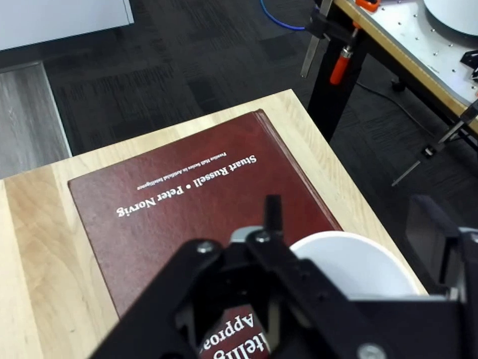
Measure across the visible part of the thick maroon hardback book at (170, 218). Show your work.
Actual size ≈ 19.3 cm
Opposite edges: (93, 249), (299, 167)
Size in pixels = √((299 - 93)² + (249 - 167)²) = 222 px
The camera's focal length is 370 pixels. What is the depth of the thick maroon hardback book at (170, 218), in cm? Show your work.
Depth = focal length × actual size / size in pixels = 370 × 19.3 / 222 = 32.2 cm
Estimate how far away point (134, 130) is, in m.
1.393
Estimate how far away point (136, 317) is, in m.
0.086
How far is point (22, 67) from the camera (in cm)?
146.2
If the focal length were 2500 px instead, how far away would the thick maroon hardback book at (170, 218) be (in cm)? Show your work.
Depth = focal length × actual size / size in pixels = 2500 × 19.3 / 222 = 217.3 cm
